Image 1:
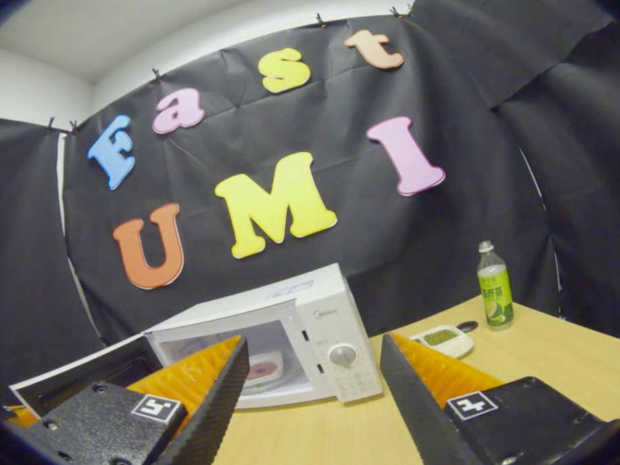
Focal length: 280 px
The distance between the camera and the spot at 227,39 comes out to 0.936 metres.
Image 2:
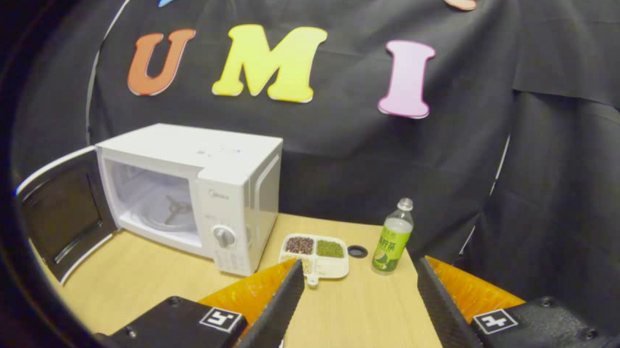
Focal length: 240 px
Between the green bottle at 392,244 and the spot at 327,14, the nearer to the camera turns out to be the green bottle at 392,244.
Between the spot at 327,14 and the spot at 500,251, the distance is 1.075 metres.
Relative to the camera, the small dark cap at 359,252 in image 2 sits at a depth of 0.567 metres.
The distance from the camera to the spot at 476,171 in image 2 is 0.661 metres.
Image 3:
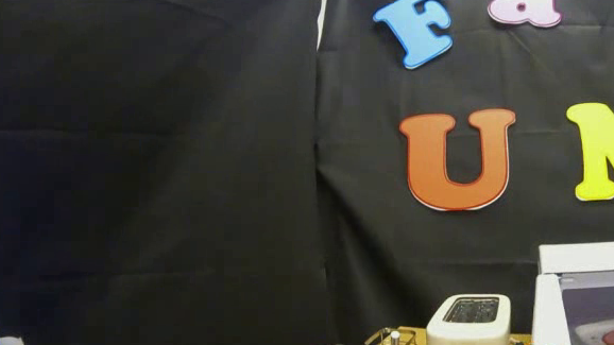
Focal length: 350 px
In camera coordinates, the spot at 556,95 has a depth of 0.663 metres.
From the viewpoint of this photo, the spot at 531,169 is 0.675 metres away.
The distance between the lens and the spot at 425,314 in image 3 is 0.770 metres.
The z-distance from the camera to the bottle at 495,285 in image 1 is 0.427 metres.
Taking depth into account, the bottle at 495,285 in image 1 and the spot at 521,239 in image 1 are 0.442 metres apart.
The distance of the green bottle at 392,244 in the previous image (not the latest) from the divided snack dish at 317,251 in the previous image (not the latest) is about 0.200 metres.
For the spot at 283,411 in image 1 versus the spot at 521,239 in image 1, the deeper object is the spot at 521,239 in image 1.
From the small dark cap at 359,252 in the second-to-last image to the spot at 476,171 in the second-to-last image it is 0.520 metres.
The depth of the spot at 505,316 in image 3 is 0.372 metres.
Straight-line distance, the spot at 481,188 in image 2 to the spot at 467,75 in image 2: 0.466 metres.
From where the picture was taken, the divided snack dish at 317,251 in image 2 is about 0.560 metres away.
